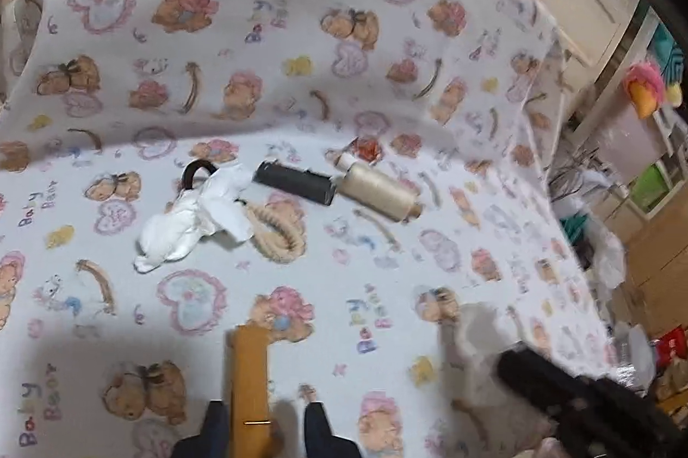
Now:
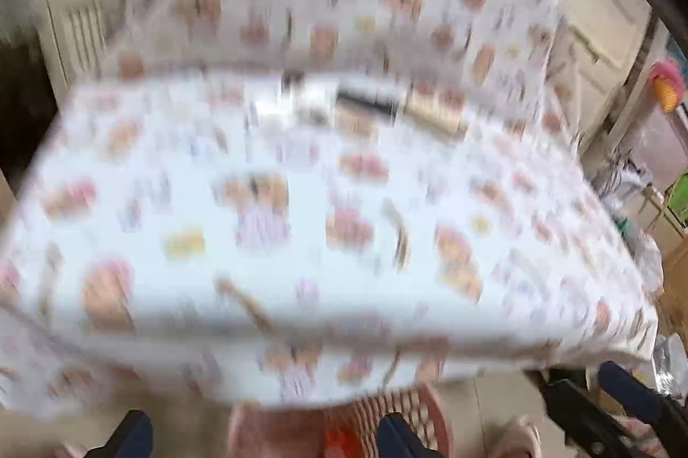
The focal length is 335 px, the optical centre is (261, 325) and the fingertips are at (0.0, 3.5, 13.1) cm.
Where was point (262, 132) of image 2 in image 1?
[154, 263]
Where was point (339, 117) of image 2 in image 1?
[255, 210]
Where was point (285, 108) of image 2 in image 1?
[182, 225]
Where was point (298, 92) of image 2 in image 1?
[202, 191]
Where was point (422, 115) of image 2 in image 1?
[365, 197]
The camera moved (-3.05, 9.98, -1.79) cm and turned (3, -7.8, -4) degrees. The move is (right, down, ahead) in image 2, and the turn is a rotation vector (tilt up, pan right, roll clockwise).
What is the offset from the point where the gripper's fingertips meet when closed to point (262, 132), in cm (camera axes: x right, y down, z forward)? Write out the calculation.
Match in image 1: (154, 263)
Lens distortion: too large to triangulate
Depth ≈ 18.5 cm
Right of the camera ≈ 0.1 cm
Down from the camera ≈ -12.1 cm
Offset = (right, down, depth) - fingertips = (0.1, -12.1, 18.5) - (0.0, 3.5, 13.1) = (0.1, -15.6, 5.4) cm
If I closed now, would that point be between the fingertips? no
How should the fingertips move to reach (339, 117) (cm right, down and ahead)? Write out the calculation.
Match in image 1: (255, 210)
Lens distortion: too large to triangulate
Depth ≈ 20.5 cm
Right of the camera ≈ 5.6 cm
Down from the camera ≈ -15.2 cm
Offset = (right, down, depth) - fingertips = (5.6, -15.2, 20.5) - (0.0, 3.5, 13.1) = (5.6, -18.7, 7.4) cm
If I closed now, would that point be between the fingertips? no
